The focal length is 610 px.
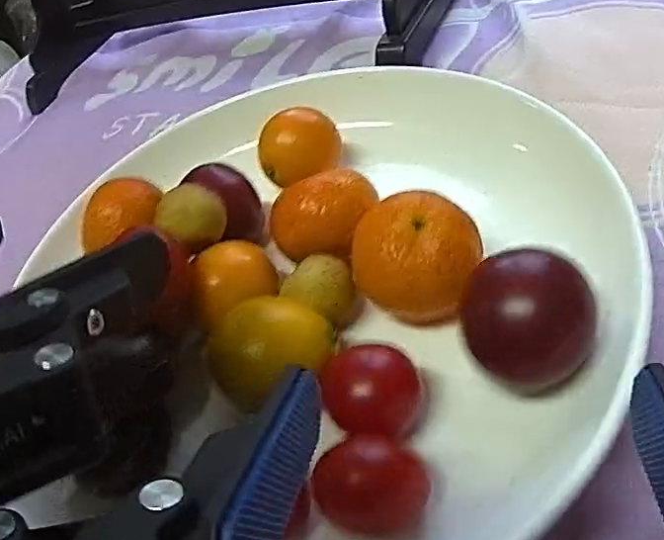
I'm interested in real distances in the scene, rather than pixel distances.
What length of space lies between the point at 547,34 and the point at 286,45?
17.6 cm

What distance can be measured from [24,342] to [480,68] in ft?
0.895

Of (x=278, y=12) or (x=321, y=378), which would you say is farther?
(x=278, y=12)

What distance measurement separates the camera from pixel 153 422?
0.195 meters

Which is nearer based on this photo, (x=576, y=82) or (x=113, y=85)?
(x=576, y=82)

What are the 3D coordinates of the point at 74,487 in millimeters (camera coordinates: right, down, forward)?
(-96, 77, 197)

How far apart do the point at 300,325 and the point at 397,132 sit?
0.123m

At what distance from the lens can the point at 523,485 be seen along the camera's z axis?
0.150 meters

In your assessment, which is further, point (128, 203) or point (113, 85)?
point (113, 85)

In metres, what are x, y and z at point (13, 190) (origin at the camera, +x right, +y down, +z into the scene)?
(-0.226, -0.049, 0.382)

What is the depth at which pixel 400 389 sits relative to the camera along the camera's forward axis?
0.555 ft

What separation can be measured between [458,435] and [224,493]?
10.6 centimetres

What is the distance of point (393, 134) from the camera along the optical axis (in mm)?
272

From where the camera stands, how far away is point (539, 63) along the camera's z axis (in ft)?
0.947

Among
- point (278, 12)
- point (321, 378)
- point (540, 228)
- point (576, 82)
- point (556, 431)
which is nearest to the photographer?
point (556, 431)

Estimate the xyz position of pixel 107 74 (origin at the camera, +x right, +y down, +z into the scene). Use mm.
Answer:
(-194, -154, 467)

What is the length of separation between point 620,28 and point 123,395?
0.294 m

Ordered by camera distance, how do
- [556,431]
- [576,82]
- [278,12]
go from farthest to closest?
[278,12]
[576,82]
[556,431]

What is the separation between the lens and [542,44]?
298 millimetres

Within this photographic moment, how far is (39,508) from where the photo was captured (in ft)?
0.609

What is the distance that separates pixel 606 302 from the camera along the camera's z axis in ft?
0.562

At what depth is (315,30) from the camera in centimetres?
39.3

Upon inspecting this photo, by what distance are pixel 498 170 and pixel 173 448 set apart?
16.4 centimetres
